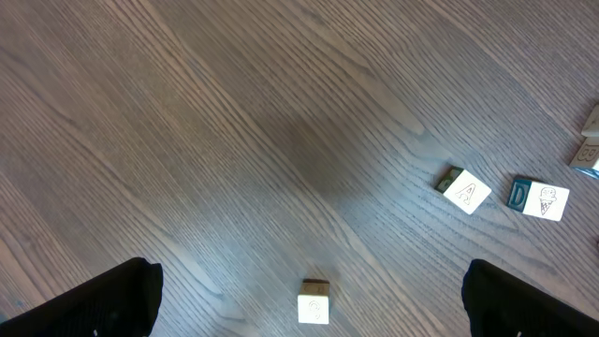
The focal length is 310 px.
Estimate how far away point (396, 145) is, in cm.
30.8
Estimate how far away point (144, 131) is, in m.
0.347
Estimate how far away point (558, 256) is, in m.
0.294
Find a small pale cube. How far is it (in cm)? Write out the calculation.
Pixel: (313, 298)
Edges: (298, 303), (328, 303)
Span in the image = 328 - 298 = 30 px
Real span ≈ 3.1 cm
Depth = focal length * real span / span in the image = 310 * 3.1 / 30 = 32.0 cm
